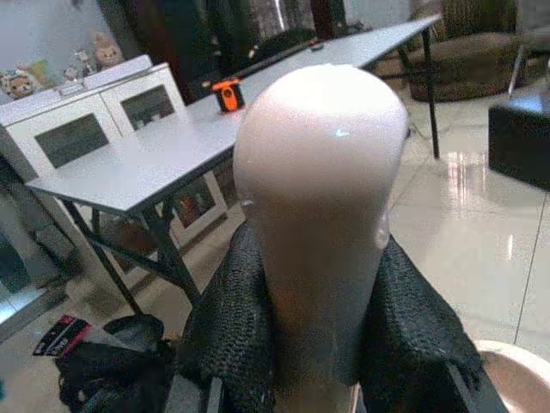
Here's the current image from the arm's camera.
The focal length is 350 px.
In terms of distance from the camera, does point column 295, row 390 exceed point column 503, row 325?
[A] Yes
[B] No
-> B
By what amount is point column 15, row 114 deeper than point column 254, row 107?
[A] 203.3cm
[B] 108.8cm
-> B
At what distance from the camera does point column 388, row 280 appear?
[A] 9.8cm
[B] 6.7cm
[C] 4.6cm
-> B
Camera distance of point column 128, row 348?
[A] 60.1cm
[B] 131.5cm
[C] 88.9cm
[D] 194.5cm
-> C
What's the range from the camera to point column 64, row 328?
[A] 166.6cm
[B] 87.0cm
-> B
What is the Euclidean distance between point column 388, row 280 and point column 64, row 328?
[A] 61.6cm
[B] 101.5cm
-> B
